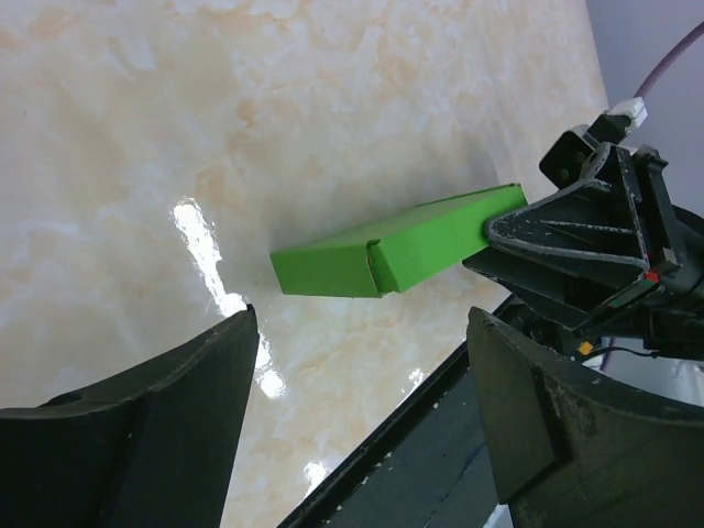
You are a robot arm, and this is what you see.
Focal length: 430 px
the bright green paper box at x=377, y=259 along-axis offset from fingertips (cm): 3
